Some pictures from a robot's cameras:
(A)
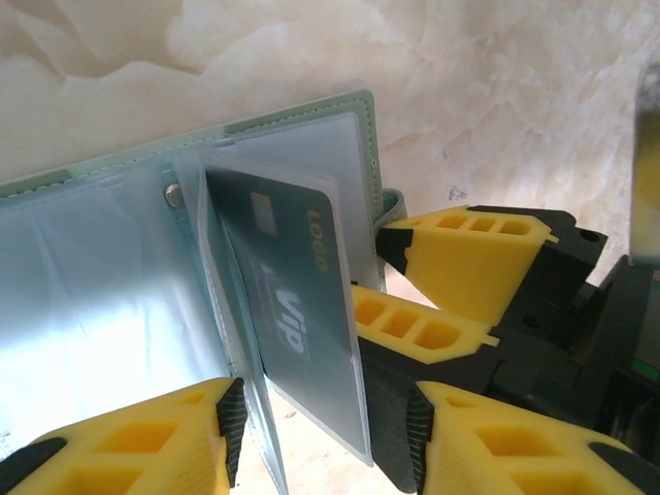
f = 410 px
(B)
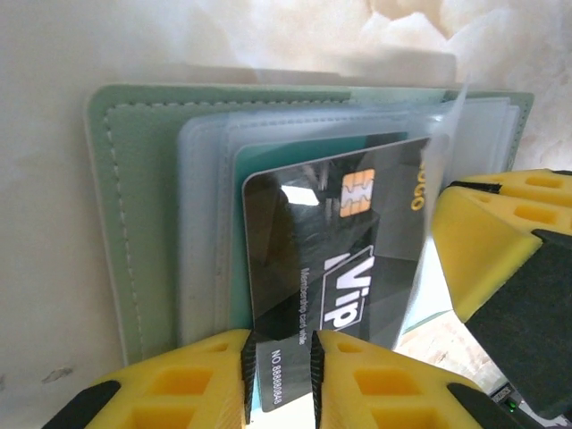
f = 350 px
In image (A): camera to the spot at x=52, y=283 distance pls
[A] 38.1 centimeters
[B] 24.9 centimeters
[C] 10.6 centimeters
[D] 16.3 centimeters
[C] 10.6 centimeters
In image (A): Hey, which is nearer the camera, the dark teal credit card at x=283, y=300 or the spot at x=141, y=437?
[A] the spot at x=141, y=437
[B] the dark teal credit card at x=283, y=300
[A] the spot at x=141, y=437
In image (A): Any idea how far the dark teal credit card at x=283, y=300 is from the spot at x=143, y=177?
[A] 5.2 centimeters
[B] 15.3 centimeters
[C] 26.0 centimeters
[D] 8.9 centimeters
[A] 5.2 centimeters
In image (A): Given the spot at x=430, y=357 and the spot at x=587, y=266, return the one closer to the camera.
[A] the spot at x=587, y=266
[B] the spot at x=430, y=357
[B] the spot at x=430, y=357
